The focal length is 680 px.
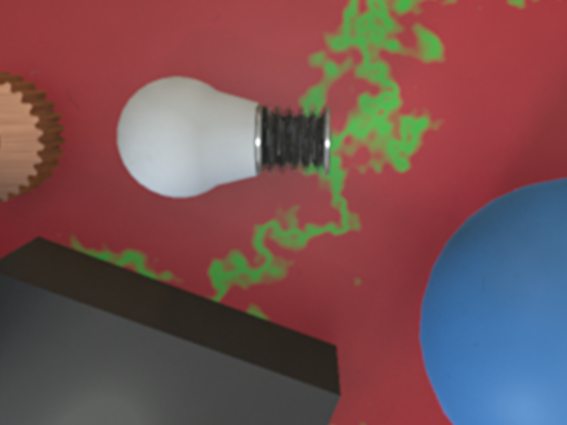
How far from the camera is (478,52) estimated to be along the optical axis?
168 mm

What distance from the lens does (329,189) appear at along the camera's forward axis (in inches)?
6.95

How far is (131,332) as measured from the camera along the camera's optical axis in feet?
0.508

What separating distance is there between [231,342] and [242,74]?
0.066 metres

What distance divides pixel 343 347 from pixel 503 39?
0.299 feet

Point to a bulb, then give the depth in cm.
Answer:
(212, 137), 15.0 cm

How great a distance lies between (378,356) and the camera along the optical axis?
0.185 m

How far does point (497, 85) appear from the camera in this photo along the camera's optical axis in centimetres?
16.9

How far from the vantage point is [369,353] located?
185 mm

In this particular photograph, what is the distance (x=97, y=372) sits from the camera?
0.157 meters

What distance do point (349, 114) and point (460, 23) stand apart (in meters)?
0.036

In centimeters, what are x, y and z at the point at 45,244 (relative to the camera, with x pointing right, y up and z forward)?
(-6.0, -0.8, 17.9)

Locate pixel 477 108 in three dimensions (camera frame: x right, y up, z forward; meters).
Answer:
(0.049, 0.027, 0.171)

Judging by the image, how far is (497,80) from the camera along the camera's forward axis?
0.555 ft

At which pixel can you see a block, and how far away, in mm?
(129, 368), 157 mm
